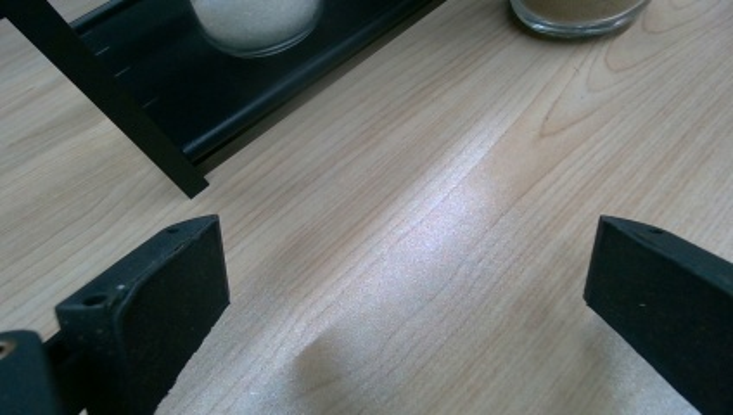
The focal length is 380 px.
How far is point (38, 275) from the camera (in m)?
0.152
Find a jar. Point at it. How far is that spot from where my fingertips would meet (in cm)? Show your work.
Where the fingertips would meet: pixel (398, 232), depth ≈ 11.4 cm
Jar: pixel (253, 28), depth ≈ 17.3 cm
Forward = object depth - fingertip depth = 17.3 - 11.4 = 5.9 cm
Right of the fingertips ≈ -6.2 cm
Down from the fingertips ≈ -9.1 cm
Straight-line distance = sqrt(forward^2 + right^2 + down^2) = sqrt(5.9^2 + (-6.2)^2 + (-9.1)^2) = 12.5 cm
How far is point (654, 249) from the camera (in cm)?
6.5
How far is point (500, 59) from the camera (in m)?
0.169
